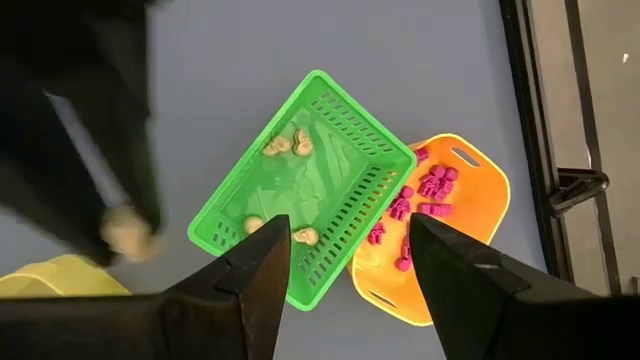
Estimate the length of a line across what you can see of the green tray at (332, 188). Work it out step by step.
Actual span ≈ 11.0 cm
Edge pixels: (248, 149), (364, 236)
Apparent span = √((364 - 248)² + (236 - 149)²) = 145 px
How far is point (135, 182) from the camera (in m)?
0.090
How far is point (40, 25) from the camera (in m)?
0.067
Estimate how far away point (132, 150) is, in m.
0.086
